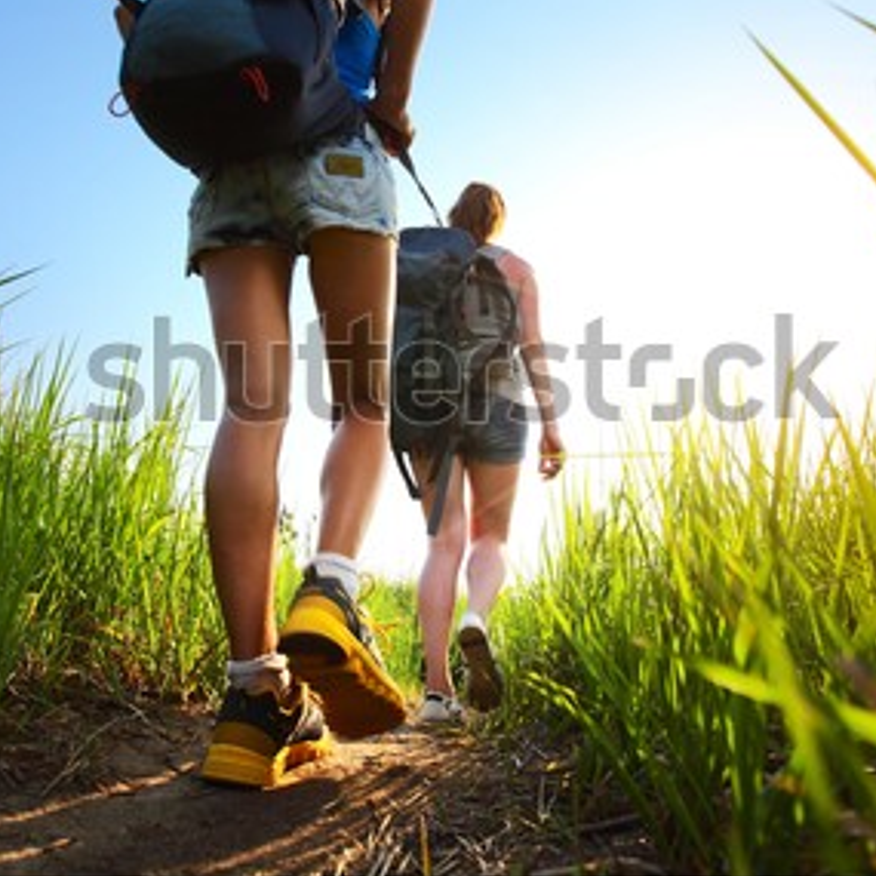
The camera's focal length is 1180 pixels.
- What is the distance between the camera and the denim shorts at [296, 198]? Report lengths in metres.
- 1.82 m
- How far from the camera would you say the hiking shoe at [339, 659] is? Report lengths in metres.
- 1.72 m
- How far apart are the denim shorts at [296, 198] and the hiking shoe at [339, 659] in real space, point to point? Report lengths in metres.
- 0.70 m
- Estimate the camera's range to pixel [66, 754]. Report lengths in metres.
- 1.71 m
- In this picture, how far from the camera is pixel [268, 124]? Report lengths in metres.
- 1.73 m
